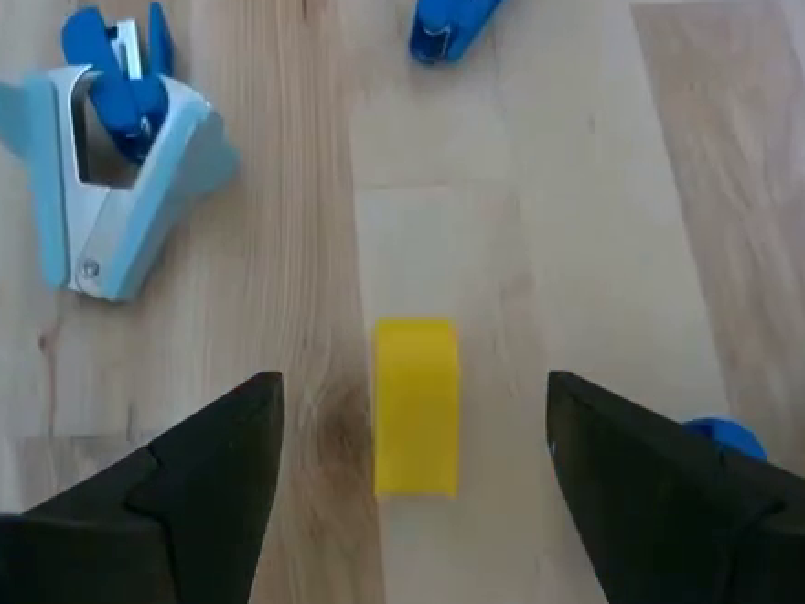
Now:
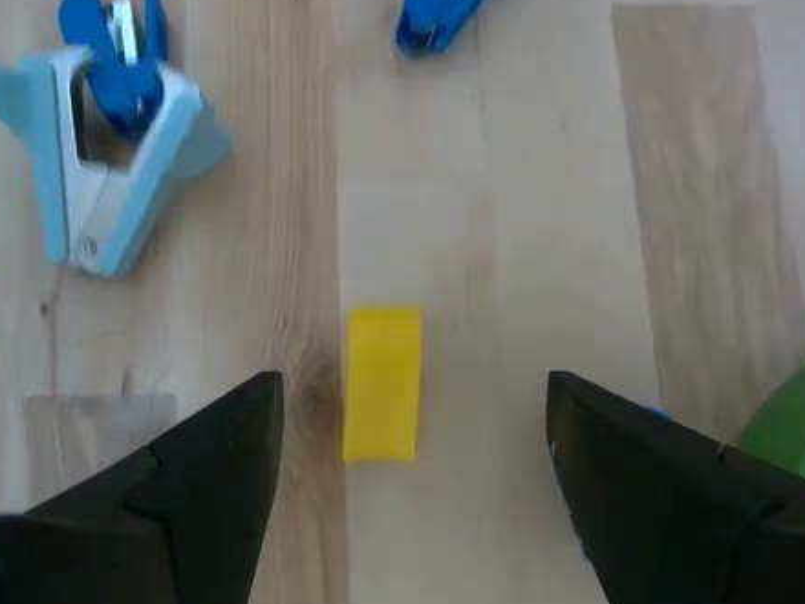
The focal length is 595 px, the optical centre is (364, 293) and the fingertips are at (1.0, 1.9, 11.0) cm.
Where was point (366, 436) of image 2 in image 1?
[398, 466]
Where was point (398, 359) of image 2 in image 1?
[430, 376]
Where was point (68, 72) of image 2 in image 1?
[70, 89]
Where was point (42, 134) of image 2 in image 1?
[42, 151]
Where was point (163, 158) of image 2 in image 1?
[168, 171]
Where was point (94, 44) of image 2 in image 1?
[97, 62]
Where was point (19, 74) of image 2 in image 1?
[16, 87]
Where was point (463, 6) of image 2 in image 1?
[479, 7]
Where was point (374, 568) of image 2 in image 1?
out of view
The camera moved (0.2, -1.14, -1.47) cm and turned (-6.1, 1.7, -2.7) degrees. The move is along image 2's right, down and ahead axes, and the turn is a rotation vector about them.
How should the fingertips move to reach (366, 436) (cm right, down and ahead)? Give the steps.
Match in image 1: (398, 466)
Lens distortion: small
With the camera's turn undone = (398, 466) rotated by (6.1, -1.7, 2.7) degrees = (373, 400)
Parallax in y = 400 − 436 = -36 px
Pixels from centre = 400 − 293 = 107 px
Depth = (focal length × move down − pixels from centre × move ahead) / parallax = (595 × (-1.14) − 107 × (-1.47)) / (-36) = (-678.3 − (-157.29)) / (-36) = -521.01 / (-36) = 14.5 cm
Right of the camera = (x − centre x) × depth / focal length = (366 − 364) × 14.5 / 595 = 0.0 cm
Down from the camera = (y − centre y) × depth / focal length = (436 − 293) × 14.5 / 595 = 3.5 cm
Offset = (right, down, depth) − fingertips = (0.0, 3.5, 14.5) − (1.0, 1.9, 11.0) = (-1.0, 1.6, 3.5) cm
Is that point where the fingertips would close? no
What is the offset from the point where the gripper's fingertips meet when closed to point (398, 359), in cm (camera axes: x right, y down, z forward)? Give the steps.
Match in image 1: (430, 376)
Lens distortion: small
With the camera's turn undone = (430, 376) rotated by (6.1, -1.7, 2.7) degrees = (409, 315)
Parallax in y = 315 − 359 = -44 px
Pixels from centre = 315 − 293 = 22 px
Depth = (focal length × move down − pixels from centre × move ahead) / parallax = (595 × (-1.14) − 22 × (-1.47)) / (-44) = (-678.3 − (-32.34)) / (-44) = -645.96 / (-44) = 14.7 cm
Right of the camera = (x − centre x) × depth / focal length = (398 − 364) × 14.7 / 595 = 0.8 cm
Down from the camera = (y − centre y) × depth / focal length = (359 − 293) × 14.7 / 595 = 1.6 cm
Offset = (right, down, depth) − fingertips = (0.8, 1.6, 14.7) − (1.0, 1.9, 11.0) = (-0.2, -0.3, 3.7) cm
Is that point where the fingertips would close? no
